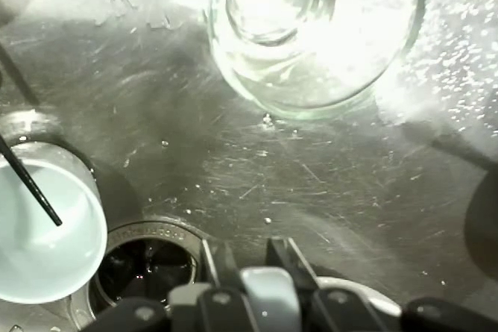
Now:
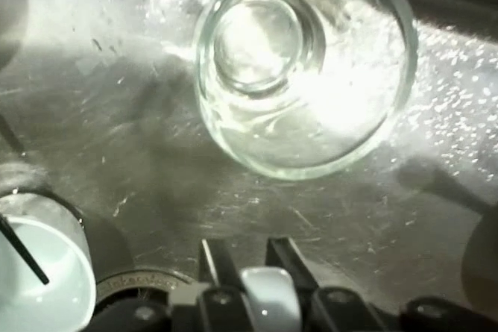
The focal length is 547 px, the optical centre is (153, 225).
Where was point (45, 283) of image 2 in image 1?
[58, 224]
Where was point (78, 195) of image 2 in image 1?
[89, 145]
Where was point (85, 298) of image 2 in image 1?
[96, 246]
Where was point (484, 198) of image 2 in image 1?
[489, 154]
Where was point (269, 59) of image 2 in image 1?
[281, 9]
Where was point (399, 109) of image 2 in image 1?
[406, 57]
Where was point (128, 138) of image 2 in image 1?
[139, 89]
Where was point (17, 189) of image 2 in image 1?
[30, 137]
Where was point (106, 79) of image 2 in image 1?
[118, 29]
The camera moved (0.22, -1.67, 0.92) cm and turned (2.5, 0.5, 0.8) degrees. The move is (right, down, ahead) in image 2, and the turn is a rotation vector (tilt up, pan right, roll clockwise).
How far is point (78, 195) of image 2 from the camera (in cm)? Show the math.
In image 1: (89, 145)
Lens distortion: small
Corrected for the turn = (89, 145) rotated by (-2.5, -0.5, -0.8) degrees = (84, 170)
Parallax in y = 170 - 195 = -25 px
Pixels from centre = 170 - 225 = -55 px
Depth = (focal length * move down - pixels from centre * move ahead) / parallax = (547 * (-1.67) - (-55) * 0.92) / (-25) = (-913.49 - (-50.6)) / (-25) = -862.89 / (-25) = 34.5 cm
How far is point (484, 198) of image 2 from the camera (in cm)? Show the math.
In image 1: (489, 154)
Lens distortion: small
Corrected for the turn = (489, 154) rotated by (-2.5, -0.5, -0.8) degrees = (480, 174)
Parallax in y = 174 - 198 = -24 px
Pixels from centre = 174 - 225 = -51 px
Depth = (focal length * move down - pixels from centre * move ahead) / parallax = (547 * (-1.67) - (-51) * 0.92) / (-24) = (-913.49 - (-46.92)) / (-24) = -866.57 / (-24) = 36.1 cm
